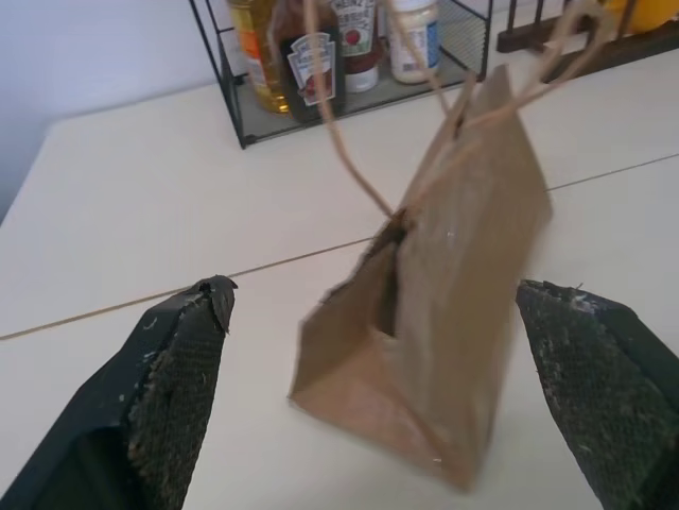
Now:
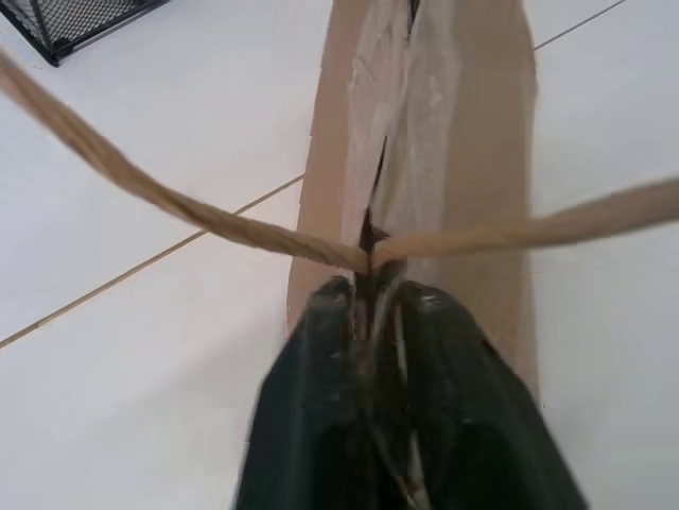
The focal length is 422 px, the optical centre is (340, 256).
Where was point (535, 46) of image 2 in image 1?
[549, 187]
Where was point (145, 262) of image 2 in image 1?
[268, 267]
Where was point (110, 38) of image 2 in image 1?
[279, 139]
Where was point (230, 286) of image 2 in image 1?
[319, 289]
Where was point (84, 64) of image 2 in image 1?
[259, 151]
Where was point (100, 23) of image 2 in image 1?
[275, 130]
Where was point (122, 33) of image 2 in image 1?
[287, 138]
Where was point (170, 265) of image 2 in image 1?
[284, 271]
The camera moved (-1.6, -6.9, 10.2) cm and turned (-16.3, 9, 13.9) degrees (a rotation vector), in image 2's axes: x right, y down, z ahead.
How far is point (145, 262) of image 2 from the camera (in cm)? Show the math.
Match in image 1: (268, 267)
Lens distortion: small
Without the rotation = (268, 267) rotated by (16.3, -9, -13.9) degrees = (184, 170)
Shift in y = 170 - 262 = -92 px
Pixels from centre = 170 - 256 = -86 px
Depth = (focal length * move down - pixels from centre * move ahead) / shift = (422 * (-6.9) - (-86) * 10.2) / (-92) = (-2911.8 - (-877.2)) / (-92) = -2034.6 / (-92) = 22.1 cm
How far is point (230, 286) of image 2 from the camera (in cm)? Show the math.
Match in image 1: (319, 289)
Lens distortion: small
Without the rotation = (319, 289) rotated by (16.3, -9, -13.9) degrees = (245, 181)
Shift in y = 181 - 286 = -105 px
Pixels from centre = 181 - 256 = -75 px
Depth = (focal length * move down - pixels from centre * move ahead) / shift = (422 * (-6.9) - (-75) * 10.2) / (-105) = (-2911.8 - (-765)) / (-105) = -2146.8 / (-105) = 20.4 cm
